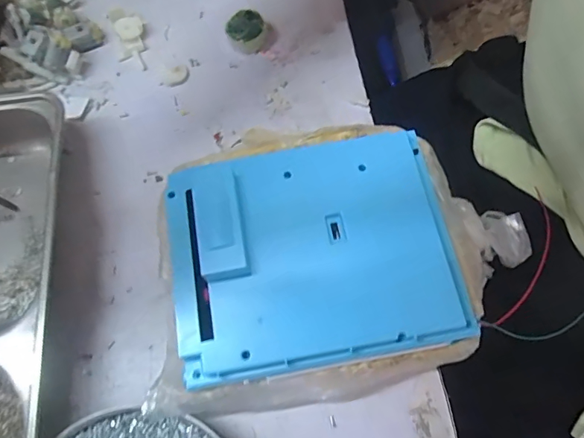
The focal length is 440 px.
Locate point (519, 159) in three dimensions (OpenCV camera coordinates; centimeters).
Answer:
(17.5, -4.6, 34.1)

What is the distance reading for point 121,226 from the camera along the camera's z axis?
319 millimetres

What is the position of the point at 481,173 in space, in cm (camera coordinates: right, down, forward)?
(16.7, -4.0, 39.0)

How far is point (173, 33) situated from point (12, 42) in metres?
0.129

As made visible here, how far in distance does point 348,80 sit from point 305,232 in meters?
0.159

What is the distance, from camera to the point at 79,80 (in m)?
0.362

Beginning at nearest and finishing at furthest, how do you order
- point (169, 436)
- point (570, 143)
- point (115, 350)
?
1. point (570, 143)
2. point (169, 436)
3. point (115, 350)

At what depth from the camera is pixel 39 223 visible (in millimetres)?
320

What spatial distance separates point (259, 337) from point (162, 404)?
0.071 meters

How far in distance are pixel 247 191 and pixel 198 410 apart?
0.125 metres

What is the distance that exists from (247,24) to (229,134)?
94mm

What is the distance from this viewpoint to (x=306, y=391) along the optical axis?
0.820 ft

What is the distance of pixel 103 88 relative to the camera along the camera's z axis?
1.186ft

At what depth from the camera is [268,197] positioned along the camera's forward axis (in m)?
0.256

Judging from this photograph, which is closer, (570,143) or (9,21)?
(570,143)

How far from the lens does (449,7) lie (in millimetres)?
969

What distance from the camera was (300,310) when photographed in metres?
0.235

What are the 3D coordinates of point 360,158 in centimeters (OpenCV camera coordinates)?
(4.1, -3.6, 26.5)

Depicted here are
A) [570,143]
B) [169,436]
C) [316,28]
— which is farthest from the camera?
[316,28]

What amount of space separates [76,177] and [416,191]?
245mm

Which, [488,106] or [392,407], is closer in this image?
[392,407]

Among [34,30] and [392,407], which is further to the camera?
[34,30]

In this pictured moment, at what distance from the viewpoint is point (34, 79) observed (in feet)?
1.175
